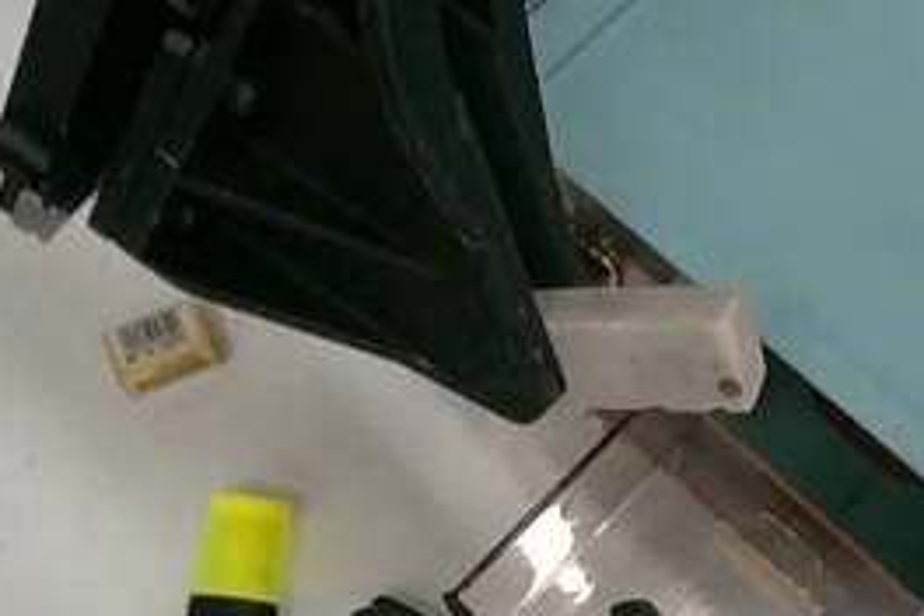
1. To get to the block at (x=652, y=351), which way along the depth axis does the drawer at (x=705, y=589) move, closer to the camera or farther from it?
closer
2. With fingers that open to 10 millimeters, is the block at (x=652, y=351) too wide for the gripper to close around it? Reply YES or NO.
YES
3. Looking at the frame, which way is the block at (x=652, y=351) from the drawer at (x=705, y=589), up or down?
up
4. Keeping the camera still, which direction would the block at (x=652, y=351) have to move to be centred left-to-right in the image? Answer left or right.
left
